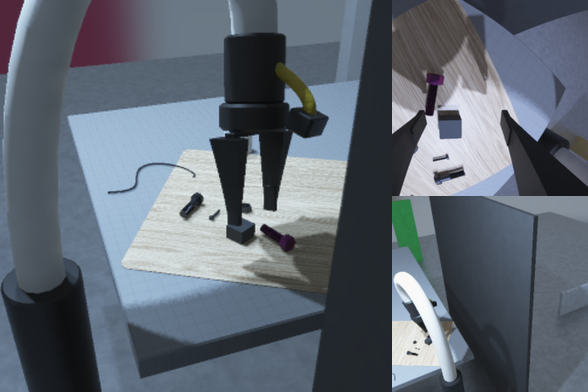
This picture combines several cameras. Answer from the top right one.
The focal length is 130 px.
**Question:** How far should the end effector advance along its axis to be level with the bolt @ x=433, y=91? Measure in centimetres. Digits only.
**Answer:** 3.0

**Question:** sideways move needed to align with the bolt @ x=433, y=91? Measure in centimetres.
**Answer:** 3.7 left

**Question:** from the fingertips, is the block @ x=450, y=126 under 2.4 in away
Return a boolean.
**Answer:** True

